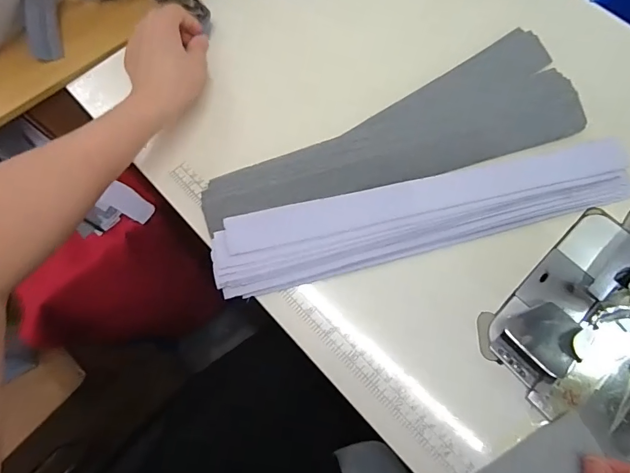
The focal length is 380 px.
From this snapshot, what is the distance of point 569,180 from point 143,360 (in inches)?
29.17

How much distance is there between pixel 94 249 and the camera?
52.6cm

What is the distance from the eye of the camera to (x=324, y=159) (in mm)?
372

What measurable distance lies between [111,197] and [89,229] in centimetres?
5.2

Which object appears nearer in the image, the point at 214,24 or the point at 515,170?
the point at 515,170

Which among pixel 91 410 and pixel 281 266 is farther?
pixel 91 410

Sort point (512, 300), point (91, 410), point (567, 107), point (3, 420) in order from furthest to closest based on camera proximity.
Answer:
point (91, 410) > point (3, 420) > point (567, 107) > point (512, 300)

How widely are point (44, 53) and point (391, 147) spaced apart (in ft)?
1.335

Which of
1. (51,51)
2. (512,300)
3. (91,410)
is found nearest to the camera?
(512,300)

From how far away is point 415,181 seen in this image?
38.4cm

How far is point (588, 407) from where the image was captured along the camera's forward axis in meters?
0.322

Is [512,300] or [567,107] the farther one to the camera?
[567,107]

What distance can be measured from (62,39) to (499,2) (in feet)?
1.697

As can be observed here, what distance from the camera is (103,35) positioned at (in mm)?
465

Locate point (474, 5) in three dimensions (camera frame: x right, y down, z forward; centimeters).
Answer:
(19.1, -27.5, 44.9)

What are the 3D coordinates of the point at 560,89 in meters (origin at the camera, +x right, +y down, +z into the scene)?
(0.263, -0.157, 0.401)

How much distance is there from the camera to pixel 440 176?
0.384m

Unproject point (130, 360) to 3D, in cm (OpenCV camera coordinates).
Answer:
(-34.1, 22.8, 72.6)

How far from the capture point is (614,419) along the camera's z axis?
31.4 centimetres

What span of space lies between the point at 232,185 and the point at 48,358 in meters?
0.398

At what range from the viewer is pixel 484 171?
0.382m

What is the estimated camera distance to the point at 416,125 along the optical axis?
388 mm

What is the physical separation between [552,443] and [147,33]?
50.9cm
